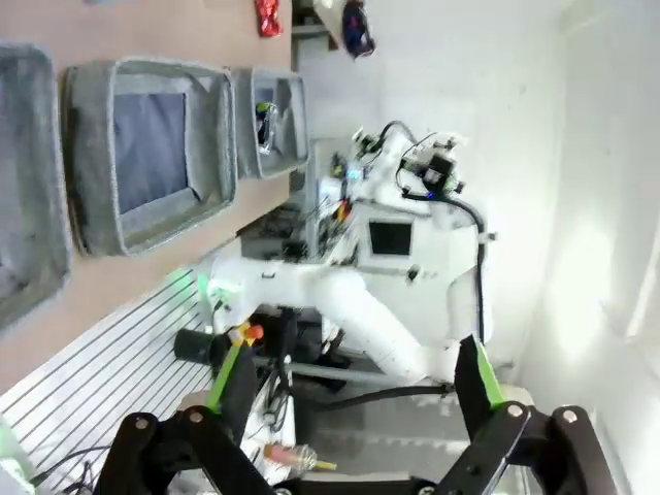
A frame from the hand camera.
Tell me the distance between the red can @ (269, 17) and the spot at pixel (272, 13).
0.01 m
Does the red can @ (269, 17) fall at a range of less than 2 m from the camera?
Yep
Is the spot at pixel (358, 182) farther from the camera than the spot at pixel (308, 79), or is it the other way around?
The spot at pixel (308, 79)
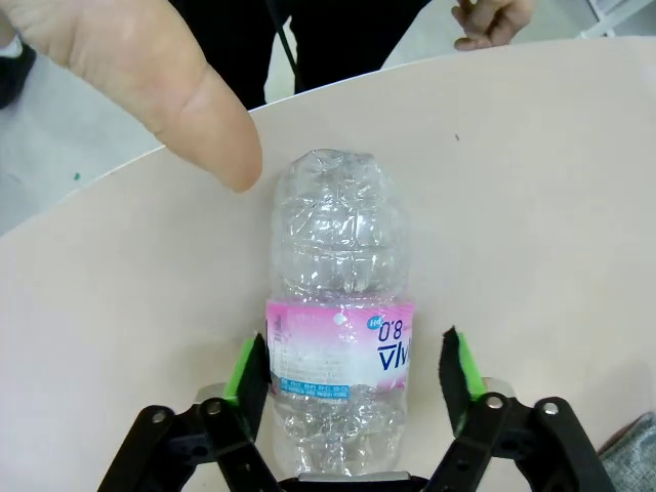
Tell me the distance between the spot at pixel (576, 159) and the pink label @ (338, 352).
0.18 m
Does the pink label @ (338, 352) fall at a range of less than 0.15 m from the camera?
Yep
Is the spot at pixel (370, 256) farther from the camera than the spot at pixel (576, 159), or is it the other way around?
The spot at pixel (576, 159)
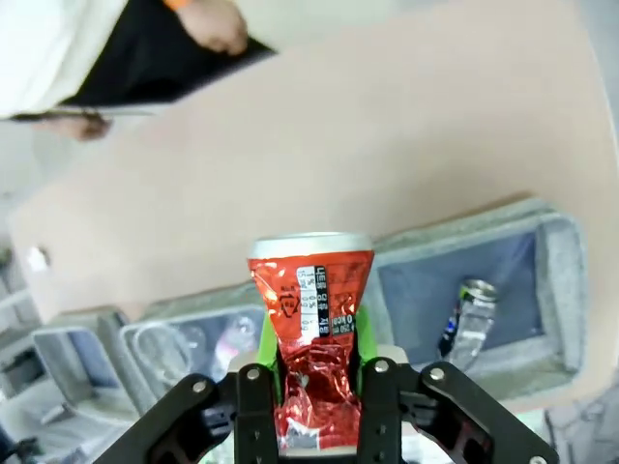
Tell me the distance between the spot at pixel (328, 161) and the spot at pixel (551, 179).
0.29 m
Does the red can @ (312, 329) fall at a range of less than 0.06 m from the camera?
Nope
Is the spot at pixel (51, 399) farther from the camera than the spot at pixel (217, 279), or is it the other way around?
The spot at pixel (51, 399)
